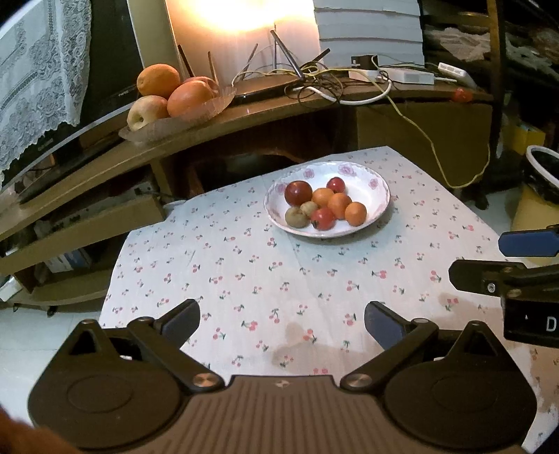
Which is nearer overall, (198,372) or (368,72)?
(198,372)

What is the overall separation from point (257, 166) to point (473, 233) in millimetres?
400

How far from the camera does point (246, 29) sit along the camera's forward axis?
1.714 ft

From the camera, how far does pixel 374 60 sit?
45.0cm

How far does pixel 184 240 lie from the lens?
1.164ft

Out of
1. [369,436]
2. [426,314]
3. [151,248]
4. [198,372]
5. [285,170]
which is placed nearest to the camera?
[369,436]

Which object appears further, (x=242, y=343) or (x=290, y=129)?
(x=290, y=129)

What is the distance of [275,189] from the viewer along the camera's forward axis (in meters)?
0.358

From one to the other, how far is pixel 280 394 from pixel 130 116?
16.93 inches

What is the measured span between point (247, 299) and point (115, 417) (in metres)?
0.225

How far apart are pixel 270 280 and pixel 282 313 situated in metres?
0.045

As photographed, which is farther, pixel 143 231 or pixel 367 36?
pixel 367 36

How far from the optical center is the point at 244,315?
0.815ft

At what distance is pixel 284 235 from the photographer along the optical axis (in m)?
0.324

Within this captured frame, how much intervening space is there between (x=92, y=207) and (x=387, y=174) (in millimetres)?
538

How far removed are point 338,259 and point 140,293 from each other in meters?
0.245

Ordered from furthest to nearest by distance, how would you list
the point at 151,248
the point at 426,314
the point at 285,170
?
the point at 285,170 → the point at 151,248 → the point at 426,314

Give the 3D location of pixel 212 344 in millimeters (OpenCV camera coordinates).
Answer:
(-66, 99, 228)

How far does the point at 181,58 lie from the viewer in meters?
0.459

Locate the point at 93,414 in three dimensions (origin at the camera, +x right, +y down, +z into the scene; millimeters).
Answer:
(-42, 39, 37)

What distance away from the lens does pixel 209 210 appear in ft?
1.309

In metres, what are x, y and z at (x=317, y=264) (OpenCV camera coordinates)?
(0.039, 0.026, 0.279)

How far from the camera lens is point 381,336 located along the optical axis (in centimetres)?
11.3
